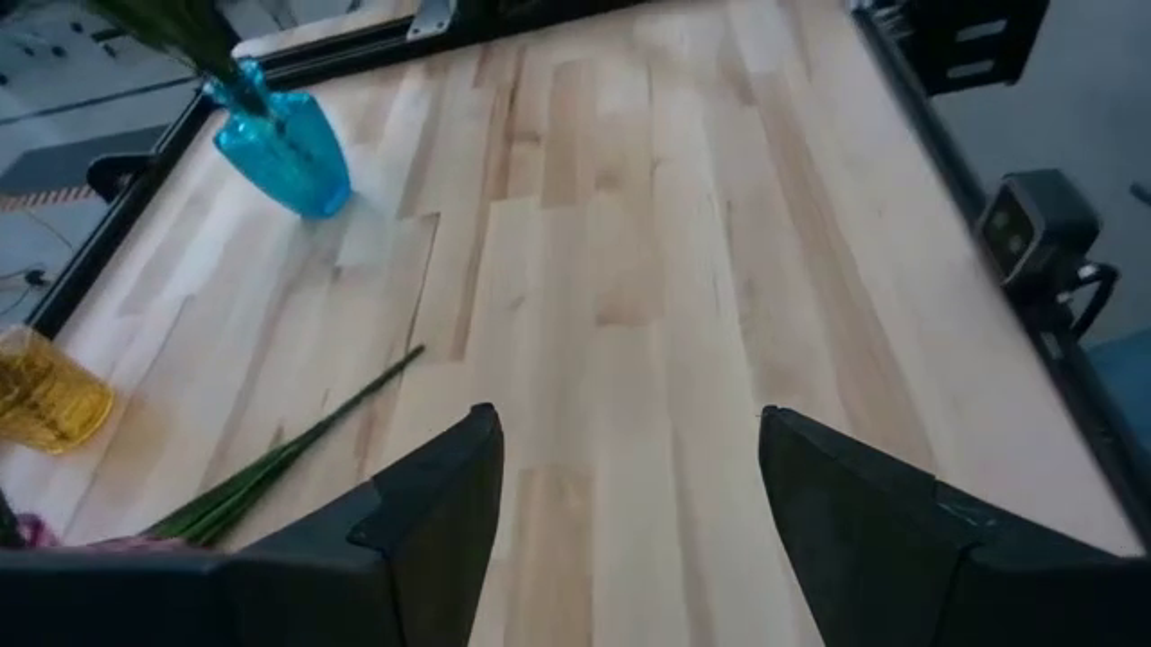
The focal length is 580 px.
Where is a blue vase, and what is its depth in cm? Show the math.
Location: (277, 142)
Edge pixels: (245, 174), (316, 103)
Size in pixels = √((316 − 245)² + (174 − 103)²) = 100 px
True size ≈ 8.3 cm
Distance from the camera = focal length × true size ÷ size in pixels = 580 × 8.3 ÷ 100 = 48.1 cm
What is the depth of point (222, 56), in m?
0.418
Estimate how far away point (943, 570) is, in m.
0.060
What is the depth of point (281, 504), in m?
0.353
